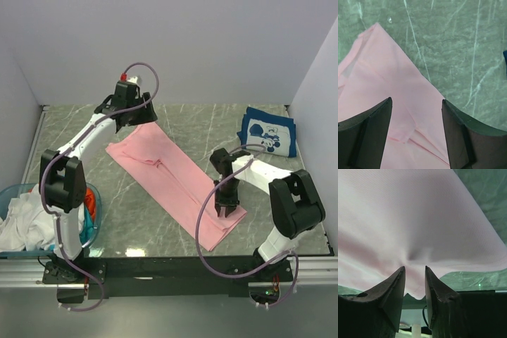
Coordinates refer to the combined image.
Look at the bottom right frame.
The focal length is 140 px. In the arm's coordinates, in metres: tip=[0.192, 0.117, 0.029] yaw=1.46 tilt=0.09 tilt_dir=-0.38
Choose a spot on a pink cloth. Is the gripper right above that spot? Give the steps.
Pink cloth: pixel (392, 214)
Spot straight below the gripper: (415, 259)
Error right in the image ≈ -0.017 m
Error up in the image ≈ 0.057 m
Image right, in the arm's axes = (cos(yaw), sin(yaw)) = (cos(1.46), sin(1.46)) = (0.111, 0.994)
Image up, in the arm's axes = (-sin(yaw), cos(yaw)) = (-0.994, 0.111)
Move = error right × image right + error up × image up = -0.017 × (0.111, 0.994) + 0.057 × (-0.994, 0.111) = (-0.059, -0.011) m
Target = tip + move = (0.192, 0.117) + (-0.059, -0.011) = (0.133, 0.106) m
Distance to move = √((-0.059)² + (-0.011)²) = 0.060 m
Lined up (within 0.02 m)? 0.060 ≥ 0.02, so no
